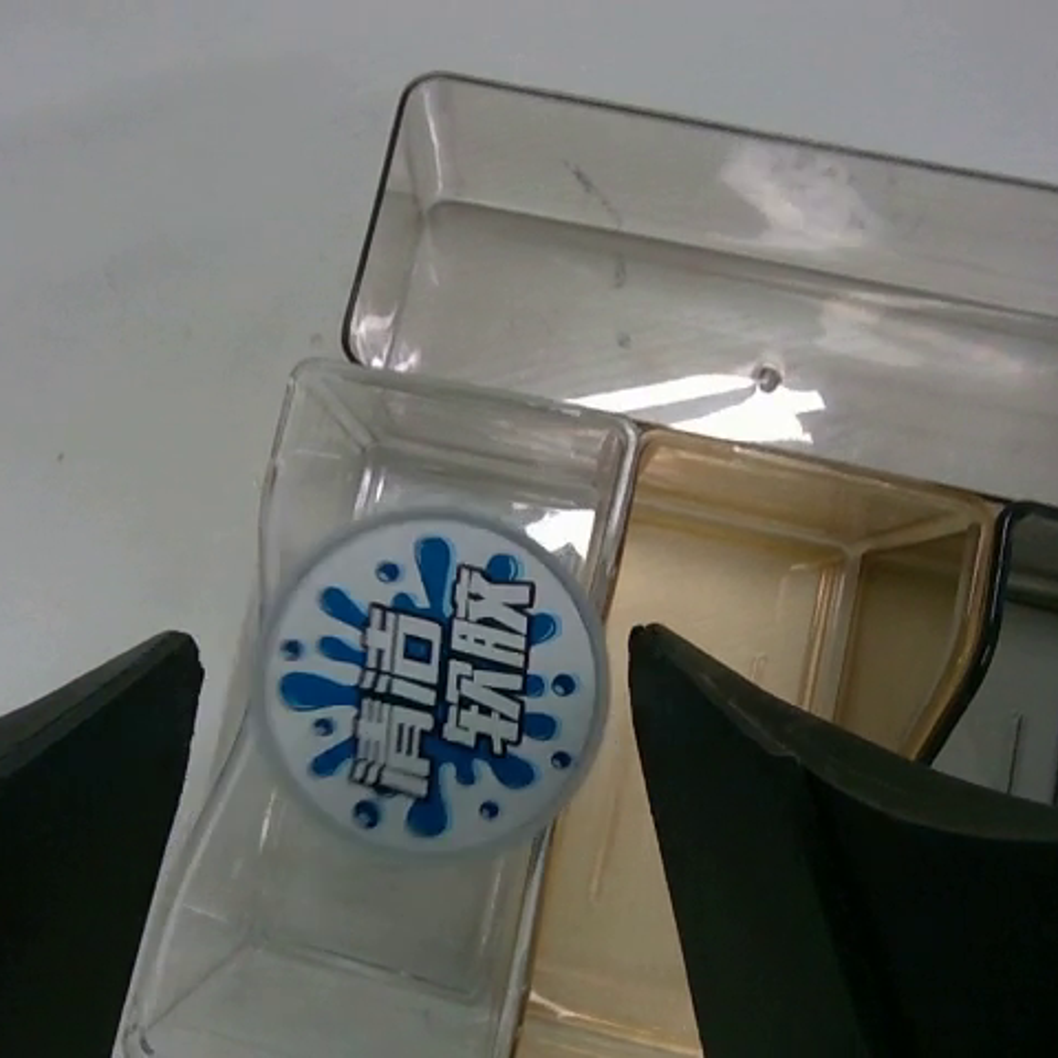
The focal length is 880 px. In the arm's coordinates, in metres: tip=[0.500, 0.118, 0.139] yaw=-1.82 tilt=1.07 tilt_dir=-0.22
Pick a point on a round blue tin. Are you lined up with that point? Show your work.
Round blue tin: at (435, 686)
Going straight down, the gripper lands at: (427, 656)
Offset right in the picture: about 0.001 m
Offset up in the picture: about -0.006 m
Picture right, in the arm's axes = (cos(yaw), sin(yaw)) = (cos(-1.82), sin(-1.82)) = (-0.247, -0.969)
Picture up, in the arm's axes = (-sin(yaw), cos(yaw)) = (0.969, -0.247)
Move = offset right * picture right + offset up * picture up = 0.001 * (-0.247, -0.969) + (-0.006) * (0.969, -0.247) = (-0.006, 0.001) m
Goal = tip + move = (0.500, 0.118) + (-0.006, 0.001) = (0.494, 0.119) m
Distance to move = sqrt((-0.006)^2 + 0.001^2) = 0.006 m
Lined up (within 0.02 m)? 0.006 < 0.02, so yes
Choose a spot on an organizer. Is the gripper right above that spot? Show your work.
Organizer: at (726, 245)
Going straight down, the gripper lands at: (427, 656)
Offset right in the picture: about 0.086 m
Offset up in the picture: about 0.125 m
Picture right, in the arm's axes = (cos(yaw), sin(yaw)) = (cos(-1.82), sin(-1.82)) = (-0.247, -0.969)
Picture up, in the arm's axes = (-sin(yaw), cos(yaw)) = (0.969, -0.247)
Move = offset right * picture right + offset up * picture up = 0.086 * (-0.247, -0.969) + 0.125 * (0.969, -0.247) = (0.100, -0.114) m
Goal = tip + move = (0.500, 0.118) + (0.100, -0.114) = (0.600, 0.004) m
Distance to move = sqrt(0.100^2 + (-0.114)^2) = 0.152 m
Lined up (within 0.02 m)? 0.152 >= 0.02, so no
